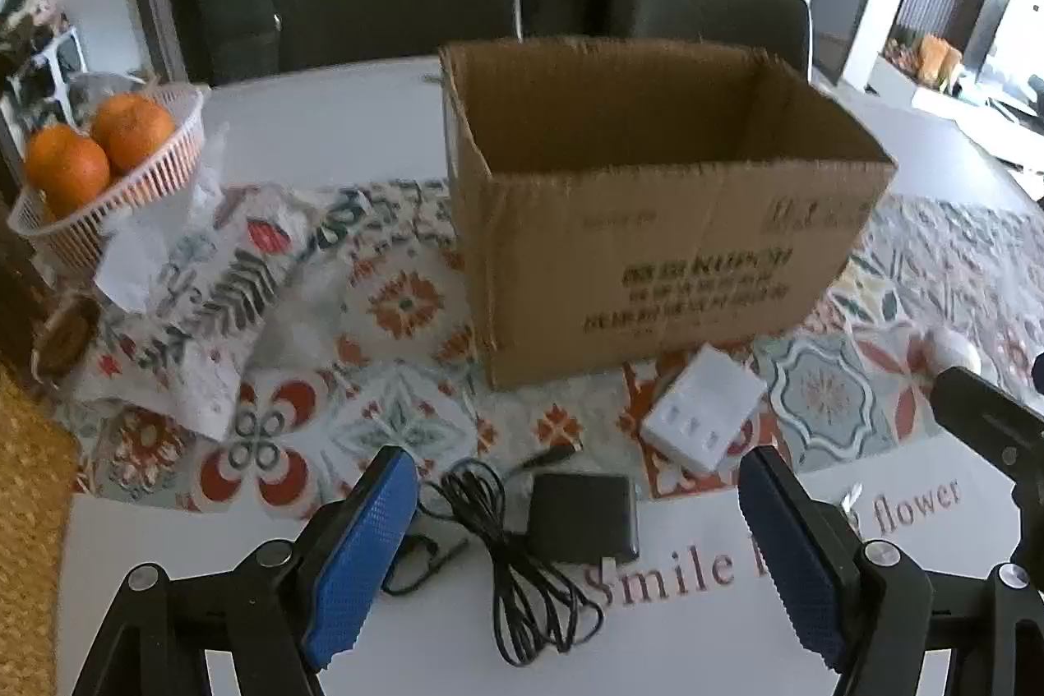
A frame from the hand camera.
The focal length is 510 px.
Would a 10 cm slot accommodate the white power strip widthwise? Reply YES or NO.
YES
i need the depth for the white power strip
It's 27.8 cm away.
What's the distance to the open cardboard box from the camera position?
22.4 cm, roughly.
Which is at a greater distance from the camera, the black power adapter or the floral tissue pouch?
The floral tissue pouch lies farther out.
